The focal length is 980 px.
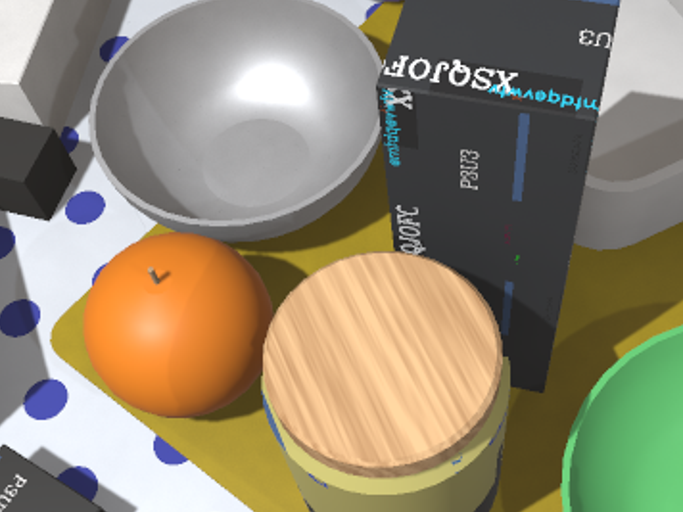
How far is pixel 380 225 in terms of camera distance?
0.51 m

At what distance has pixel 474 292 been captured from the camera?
0.34 m

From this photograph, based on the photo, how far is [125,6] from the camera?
0.61 metres

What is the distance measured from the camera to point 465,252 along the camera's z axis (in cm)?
36.1

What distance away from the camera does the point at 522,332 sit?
402 mm

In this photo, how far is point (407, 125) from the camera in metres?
0.31

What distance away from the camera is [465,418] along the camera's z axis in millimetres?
315

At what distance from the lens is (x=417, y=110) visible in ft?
0.98

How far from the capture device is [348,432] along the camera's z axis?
0.32 meters
